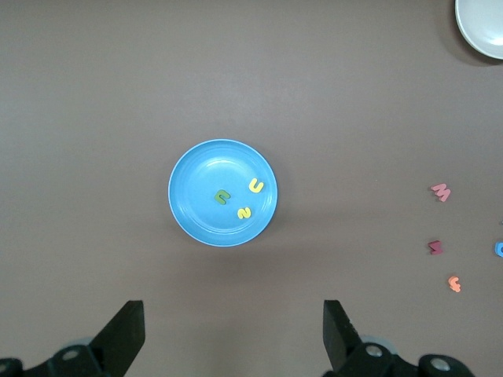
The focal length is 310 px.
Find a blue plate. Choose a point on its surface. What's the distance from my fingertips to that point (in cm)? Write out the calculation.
Where the fingertips would meet: pixel (234, 307), depth ≈ 16.4 cm
Blue plate: pixel (224, 207), depth ≈ 57.4 cm
Forward = object depth - fingertip depth = 57.4 - 16.4 = 41.0 cm
Right of the fingertips ≈ -4.5 cm
Down from the fingertips ≈ -3.3 cm
Straight-line distance = sqrt(forward^2 + right^2 + down^2) = sqrt(41.0^2 + (-4.5)^2 + (-3.3)^2) = 41.4 cm
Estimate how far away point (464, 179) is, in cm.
57.1
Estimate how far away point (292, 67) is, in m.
0.544
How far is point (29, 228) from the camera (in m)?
0.586
